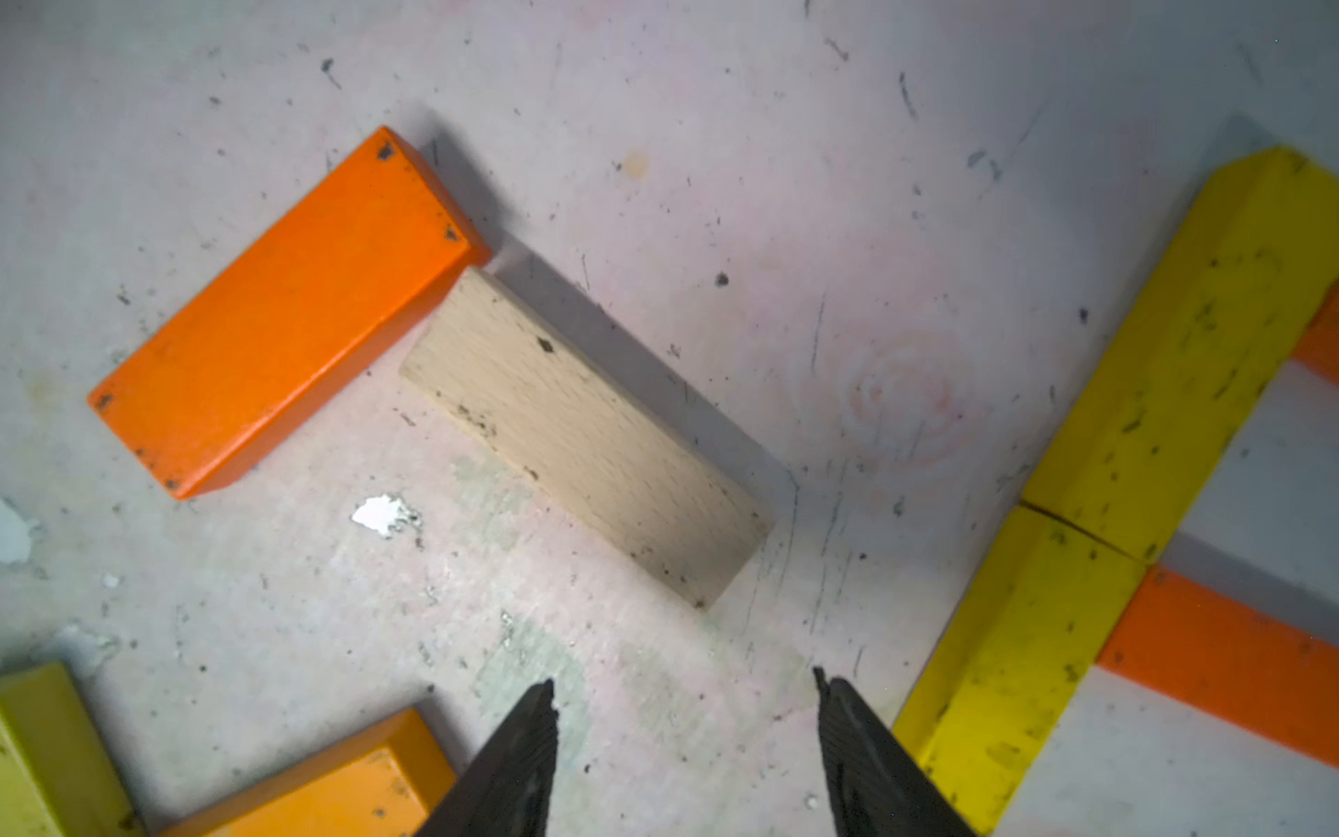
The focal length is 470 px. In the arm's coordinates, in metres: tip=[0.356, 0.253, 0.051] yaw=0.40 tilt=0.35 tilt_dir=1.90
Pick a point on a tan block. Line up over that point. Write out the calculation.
Tan block: pixel (587, 434)
Spot straight below the gripper: (673, 614)
Error right in the picture ≈ -0.021 m
Error up in the picture ≈ 0.048 m
Picture right, in the arm's axes = (cos(yaw), sin(yaw)) = (cos(0.40), sin(0.40)) = (0.921, 0.389)
Picture up, in the arm's axes = (-sin(yaw), cos(yaw)) = (-0.389, 0.921)
Move = error right × picture right + error up × picture up = -0.021 × (0.921, 0.389) + 0.048 × (-0.389, 0.921) = (-0.038, 0.036) m
Target = tip + move = (0.356, 0.253) + (-0.038, 0.036) = (0.318, 0.289) m
Length of the move = √((-0.038)² + 0.036²) = 0.052 m
Lined up to begin with (within 0.02 m)? 0.052 ≥ 0.02, so no
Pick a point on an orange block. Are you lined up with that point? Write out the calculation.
Orange block: pixel (282, 311)
Spot straight below the gripper: (673, 614)
Error right in the picture ≈ -0.088 m
Error up in the picture ≈ 0.073 m
Picture right, in the arm's axes = (cos(yaw), sin(yaw)) = (cos(0.40), sin(0.40)) = (0.921, 0.389)
Picture up, in the arm's axes = (-sin(yaw), cos(yaw)) = (-0.389, 0.921)
Move = error right × picture right + error up × picture up = -0.088 × (0.921, 0.389) + 0.073 × (-0.389, 0.921) = (-0.109, 0.033) m
Target = tip + move = (0.356, 0.253) + (-0.109, 0.033) = (0.247, 0.286) m
Length of the move = √((-0.109)² + 0.033²) = 0.114 m
Lined up (within 0.02 m)? 0.114 ≥ 0.02, so no
